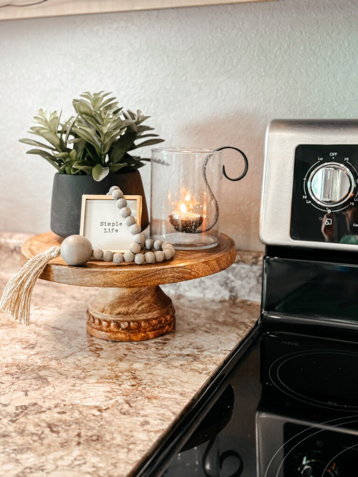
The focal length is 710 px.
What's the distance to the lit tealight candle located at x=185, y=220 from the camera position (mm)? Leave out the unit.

1047

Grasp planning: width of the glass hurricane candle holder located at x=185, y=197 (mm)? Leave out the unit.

100

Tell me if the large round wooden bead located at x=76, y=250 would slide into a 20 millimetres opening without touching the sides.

No.

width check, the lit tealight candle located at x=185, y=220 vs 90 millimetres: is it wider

No.

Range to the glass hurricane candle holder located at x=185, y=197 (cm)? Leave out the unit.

105.5

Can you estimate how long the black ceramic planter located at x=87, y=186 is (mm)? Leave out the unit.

139

